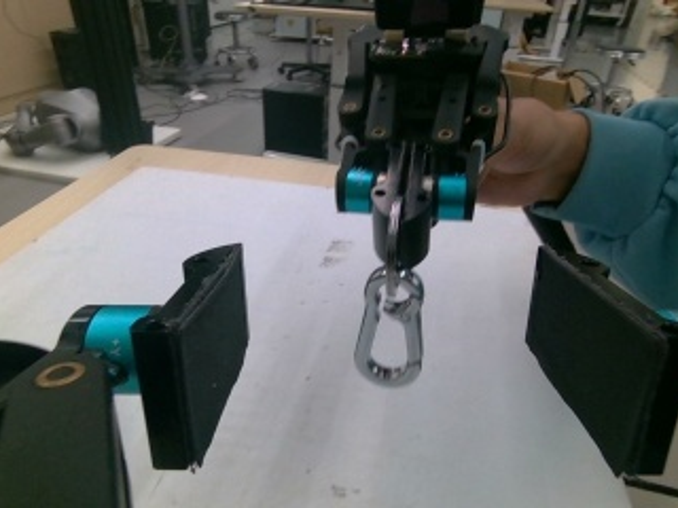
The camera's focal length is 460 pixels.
What's the z-distance of the point at [301, 415] from the camera? (in m)

0.30 metres.

nearer the camera? the point at [83, 451] or the point at [176, 106]

The point at [83, 451].

Is the point at [149, 324] less than 0.03 metres out from the lens? Return a boolean.

False

Depth reading at the point at [301, 66]? (in m)

3.51 metres.

Determine whether the point at [32, 168] is located at a distance greater than 4 metres from the camera. Return a boolean.

False

